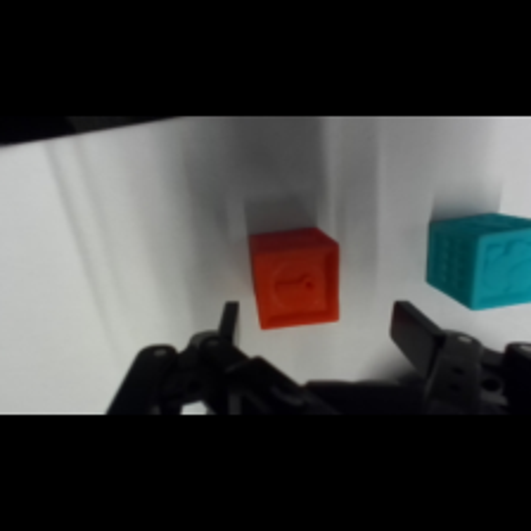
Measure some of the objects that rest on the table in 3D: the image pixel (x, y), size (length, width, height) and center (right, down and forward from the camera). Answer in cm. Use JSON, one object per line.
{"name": "red cube block", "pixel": [295, 273], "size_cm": [6.0, 5.6, 4.9], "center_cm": [1.9, 0.7, 21.3]}

